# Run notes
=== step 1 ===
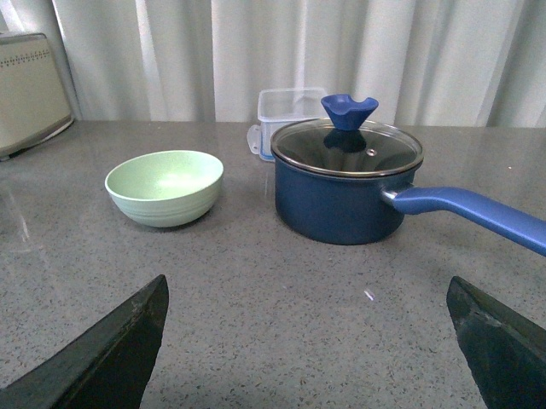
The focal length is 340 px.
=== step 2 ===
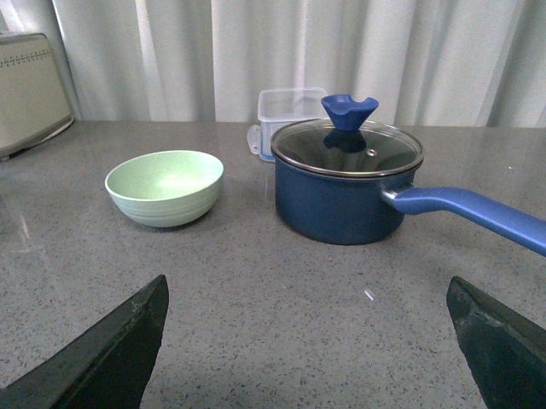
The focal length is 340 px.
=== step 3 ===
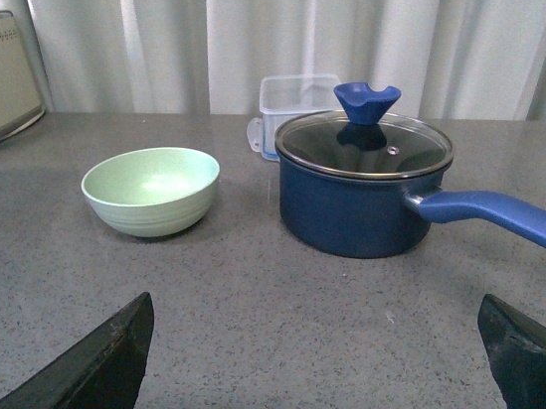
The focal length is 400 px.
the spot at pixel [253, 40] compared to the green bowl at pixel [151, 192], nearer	the green bowl at pixel [151, 192]
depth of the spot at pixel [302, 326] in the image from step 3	11.6 inches
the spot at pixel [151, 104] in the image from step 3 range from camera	30.3 inches
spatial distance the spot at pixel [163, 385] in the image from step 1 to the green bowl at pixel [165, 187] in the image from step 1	10.8 inches
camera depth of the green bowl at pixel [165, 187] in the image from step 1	17.9 inches
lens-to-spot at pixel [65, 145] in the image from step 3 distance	24.8 inches
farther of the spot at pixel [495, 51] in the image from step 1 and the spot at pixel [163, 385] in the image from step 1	the spot at pixel [495, 51] in the image from step 1
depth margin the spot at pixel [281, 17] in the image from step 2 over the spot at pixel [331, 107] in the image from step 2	11.5 inches
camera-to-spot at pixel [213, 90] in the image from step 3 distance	29.4 inches
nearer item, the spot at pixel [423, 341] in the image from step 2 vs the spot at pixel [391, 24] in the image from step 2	the spot at pixel [423, 341] in the image from step 2
